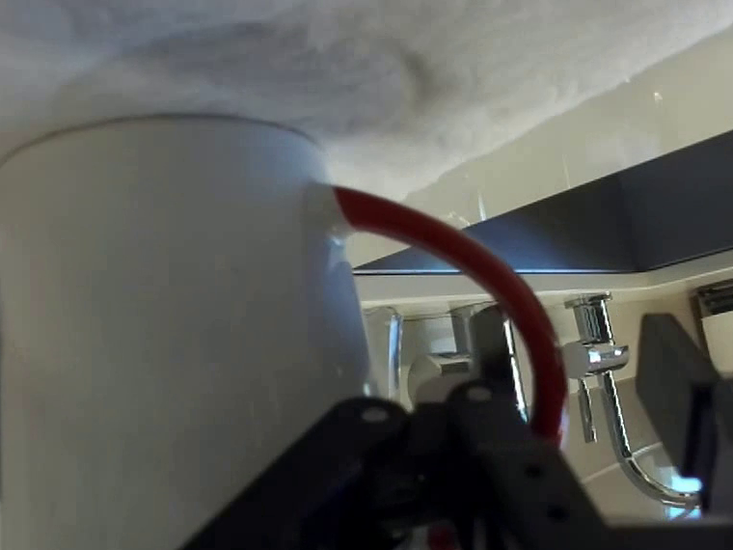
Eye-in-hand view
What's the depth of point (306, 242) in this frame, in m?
0.137
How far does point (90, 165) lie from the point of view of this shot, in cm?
12.9
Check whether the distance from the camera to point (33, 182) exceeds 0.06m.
Yep.
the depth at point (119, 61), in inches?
4.4
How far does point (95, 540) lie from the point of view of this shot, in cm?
11.4
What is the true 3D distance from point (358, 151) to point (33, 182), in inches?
2.8
